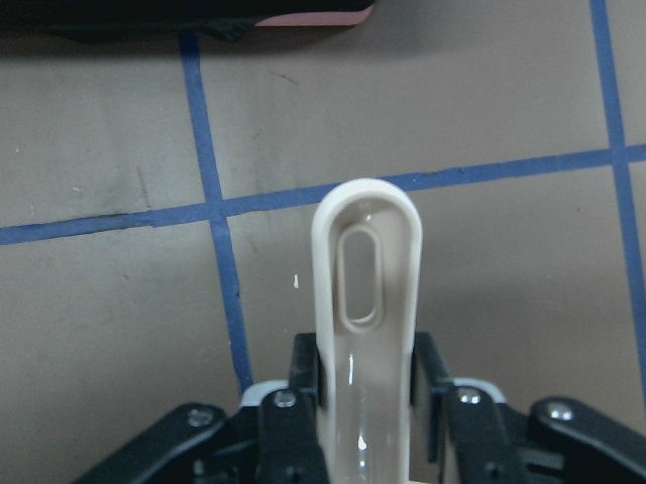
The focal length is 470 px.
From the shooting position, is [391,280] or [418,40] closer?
[391,280]

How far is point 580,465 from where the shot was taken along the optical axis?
97mm

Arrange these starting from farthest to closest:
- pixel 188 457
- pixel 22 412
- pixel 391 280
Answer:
pixel 22 412 > pixel 391 280 > pixel 188 457

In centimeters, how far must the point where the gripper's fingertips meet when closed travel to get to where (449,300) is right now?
13.1

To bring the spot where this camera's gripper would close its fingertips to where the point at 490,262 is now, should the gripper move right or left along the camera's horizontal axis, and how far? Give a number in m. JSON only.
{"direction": "right", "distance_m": 0.082}

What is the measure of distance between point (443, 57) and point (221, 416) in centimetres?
24.2

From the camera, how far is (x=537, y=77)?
277 millimetres

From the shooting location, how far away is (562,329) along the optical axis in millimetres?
278

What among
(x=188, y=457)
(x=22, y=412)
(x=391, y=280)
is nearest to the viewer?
(x=188, y=457)

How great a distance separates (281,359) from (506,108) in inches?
7.77

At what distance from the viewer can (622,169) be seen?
0.912 feet

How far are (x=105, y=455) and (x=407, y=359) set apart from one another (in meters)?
0.219

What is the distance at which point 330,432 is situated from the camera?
0.148 meters

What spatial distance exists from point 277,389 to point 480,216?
197mm

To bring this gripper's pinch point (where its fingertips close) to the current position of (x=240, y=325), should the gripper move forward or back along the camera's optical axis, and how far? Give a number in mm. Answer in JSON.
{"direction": "forward", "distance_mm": 116}

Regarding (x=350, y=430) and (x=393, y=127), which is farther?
(x=393, y=127)

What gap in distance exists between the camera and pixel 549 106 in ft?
0.909

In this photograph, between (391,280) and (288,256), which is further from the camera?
(288,256)

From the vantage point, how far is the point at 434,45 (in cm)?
27.6

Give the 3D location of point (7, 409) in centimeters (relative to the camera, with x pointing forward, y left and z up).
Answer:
(27.2, 18.7, -9.8)

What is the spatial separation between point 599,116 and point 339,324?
22.1 cm

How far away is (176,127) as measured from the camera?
273 millimetres

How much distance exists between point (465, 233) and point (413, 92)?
0.289 ft

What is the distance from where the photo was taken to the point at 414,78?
0.275 meters

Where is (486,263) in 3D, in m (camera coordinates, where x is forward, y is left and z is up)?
(0.277, -0.091, -0.013)

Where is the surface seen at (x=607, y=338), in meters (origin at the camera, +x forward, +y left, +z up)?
(0.278, -0.164, -0.058)

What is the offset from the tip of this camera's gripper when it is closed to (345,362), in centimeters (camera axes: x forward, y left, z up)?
(0.1, 0.6, -0.3)
